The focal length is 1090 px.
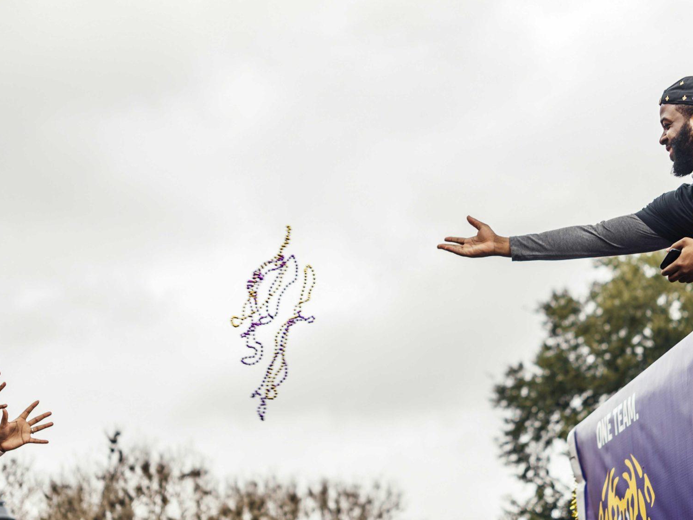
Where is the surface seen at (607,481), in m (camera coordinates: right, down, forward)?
(0.90, 0.77, 3.72)

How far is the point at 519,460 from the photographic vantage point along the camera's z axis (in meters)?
27.9

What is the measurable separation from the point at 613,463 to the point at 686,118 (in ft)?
3.90

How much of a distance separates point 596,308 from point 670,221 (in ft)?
81.5

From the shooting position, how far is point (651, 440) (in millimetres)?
3173

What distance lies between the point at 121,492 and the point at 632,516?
28.4 meters

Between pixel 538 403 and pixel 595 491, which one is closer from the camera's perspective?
pixel 595 491

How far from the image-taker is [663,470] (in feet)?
9.96

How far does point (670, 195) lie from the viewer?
363 centimetres

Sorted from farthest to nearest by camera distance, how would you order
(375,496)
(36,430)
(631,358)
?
(375,496) → (631,358) → (36,430)

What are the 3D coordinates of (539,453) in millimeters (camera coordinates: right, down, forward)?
(4951, 4969, 27697)

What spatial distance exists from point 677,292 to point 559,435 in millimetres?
4685

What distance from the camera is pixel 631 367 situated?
26440 mm

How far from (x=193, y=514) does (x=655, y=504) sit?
29.2m

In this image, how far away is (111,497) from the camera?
1178 inches

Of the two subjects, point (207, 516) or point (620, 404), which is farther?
point (207, 516)

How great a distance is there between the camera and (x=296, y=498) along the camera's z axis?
35.5 metres

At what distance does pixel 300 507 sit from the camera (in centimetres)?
3562

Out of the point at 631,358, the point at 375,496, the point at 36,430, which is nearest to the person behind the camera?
the point at 36,430

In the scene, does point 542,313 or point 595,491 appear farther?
point 542,313

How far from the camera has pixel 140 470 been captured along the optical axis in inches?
1241

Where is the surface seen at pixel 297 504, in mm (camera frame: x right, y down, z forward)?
(-1573, 7924, 35498)

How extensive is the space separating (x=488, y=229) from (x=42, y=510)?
28.5 metres
